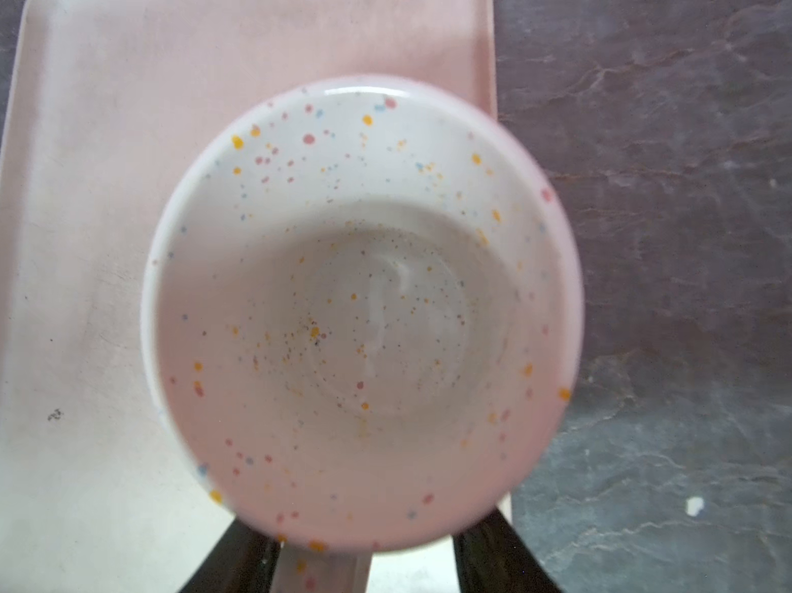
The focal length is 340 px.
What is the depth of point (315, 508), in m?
0.07
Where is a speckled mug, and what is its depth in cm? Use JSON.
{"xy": [361, 313], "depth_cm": 15.2}
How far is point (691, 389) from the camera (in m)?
0.14
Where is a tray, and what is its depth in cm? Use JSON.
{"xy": [83, 520], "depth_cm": 17.3}
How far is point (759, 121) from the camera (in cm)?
14.8
